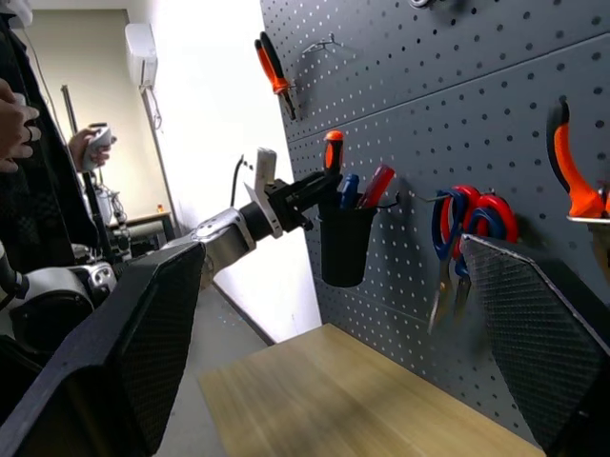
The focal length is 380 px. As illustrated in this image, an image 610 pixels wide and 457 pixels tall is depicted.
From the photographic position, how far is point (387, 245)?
1.768 ft

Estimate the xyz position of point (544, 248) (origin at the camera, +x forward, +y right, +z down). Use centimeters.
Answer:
(32.7, 21.5, 1.7)

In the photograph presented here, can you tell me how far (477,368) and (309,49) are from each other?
51.7cm

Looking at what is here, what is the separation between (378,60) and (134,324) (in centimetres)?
47.0

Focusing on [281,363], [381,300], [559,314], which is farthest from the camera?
[281,363]

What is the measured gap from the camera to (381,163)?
0.50 m

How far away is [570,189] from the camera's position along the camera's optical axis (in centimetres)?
26.1

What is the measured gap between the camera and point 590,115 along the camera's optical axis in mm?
272

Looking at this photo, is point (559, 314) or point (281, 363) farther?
point (281, 363)

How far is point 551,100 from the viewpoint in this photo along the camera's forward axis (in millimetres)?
294

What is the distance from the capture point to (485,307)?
9.4 cm

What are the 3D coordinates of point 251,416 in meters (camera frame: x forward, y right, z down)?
(0.562, -0.075, 0.284)

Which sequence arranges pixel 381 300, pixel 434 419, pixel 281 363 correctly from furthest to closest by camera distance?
pixel 281 363 > pixel 381 300 > pixel 434 419

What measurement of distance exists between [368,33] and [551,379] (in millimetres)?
480

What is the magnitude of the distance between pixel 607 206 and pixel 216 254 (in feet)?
1.20

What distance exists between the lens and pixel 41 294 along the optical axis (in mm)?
348

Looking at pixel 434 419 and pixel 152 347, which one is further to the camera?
pixel 434 419

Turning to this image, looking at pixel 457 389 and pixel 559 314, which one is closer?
pixel 559 314

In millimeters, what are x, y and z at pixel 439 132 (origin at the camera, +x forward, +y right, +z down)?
(400, 149, -102)

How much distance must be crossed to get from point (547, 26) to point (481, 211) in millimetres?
154

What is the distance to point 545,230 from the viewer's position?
0.32m

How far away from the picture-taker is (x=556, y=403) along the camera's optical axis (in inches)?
2.68

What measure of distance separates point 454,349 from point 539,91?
0.32m
